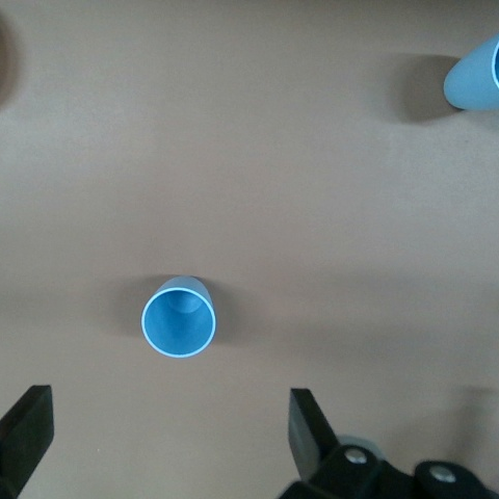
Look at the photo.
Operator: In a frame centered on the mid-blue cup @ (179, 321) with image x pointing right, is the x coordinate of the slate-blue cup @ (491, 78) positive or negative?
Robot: positive
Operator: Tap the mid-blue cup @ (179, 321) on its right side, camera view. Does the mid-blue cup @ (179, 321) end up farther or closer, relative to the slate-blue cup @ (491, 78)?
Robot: farther
